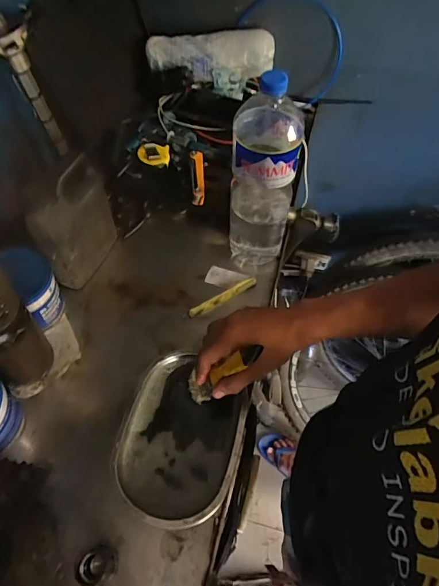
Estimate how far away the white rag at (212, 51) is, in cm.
79.9
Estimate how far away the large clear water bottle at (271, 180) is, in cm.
58.0
